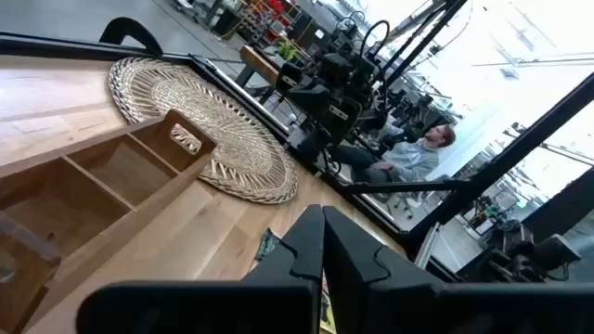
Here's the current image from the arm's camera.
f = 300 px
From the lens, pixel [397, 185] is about 748 mm away.
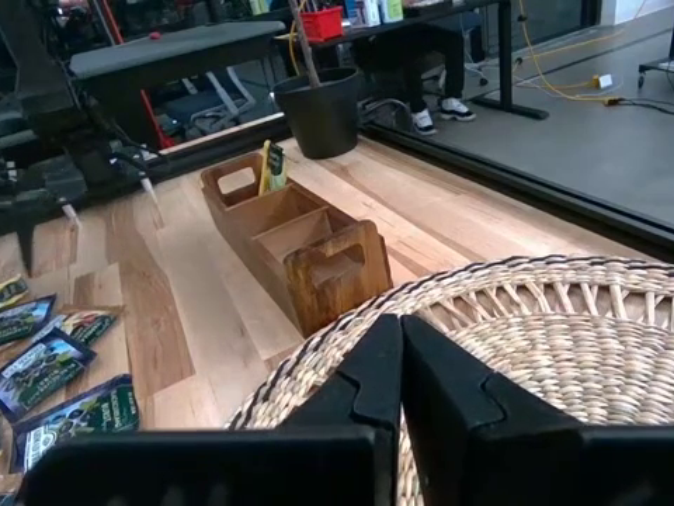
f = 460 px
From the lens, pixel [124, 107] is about 987 mm away.
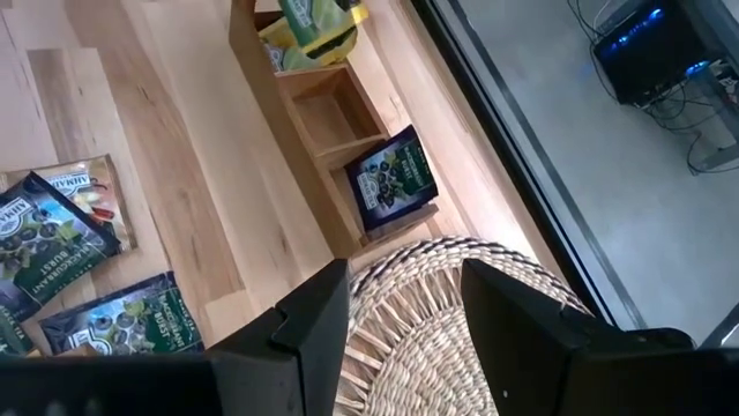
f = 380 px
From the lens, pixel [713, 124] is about 2489 mm away.
